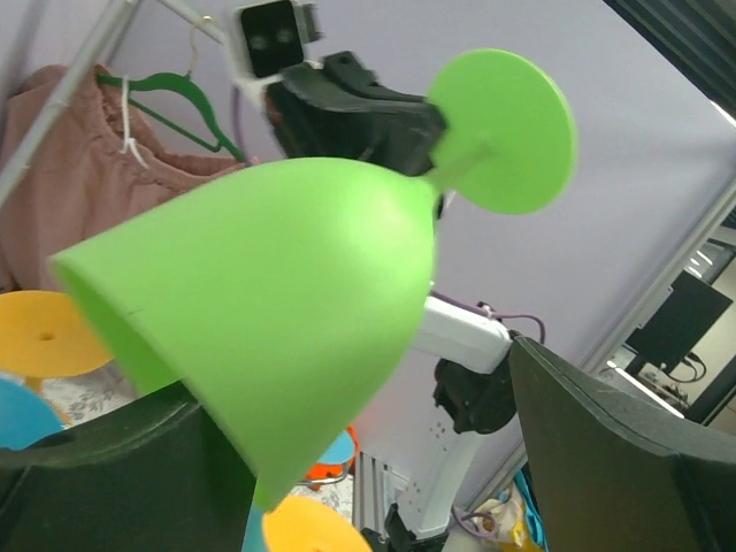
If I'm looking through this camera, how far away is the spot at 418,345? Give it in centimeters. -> 48.5 centimeters
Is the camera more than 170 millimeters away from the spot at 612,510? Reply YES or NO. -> NO
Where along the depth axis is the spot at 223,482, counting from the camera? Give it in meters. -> 0.107 meters
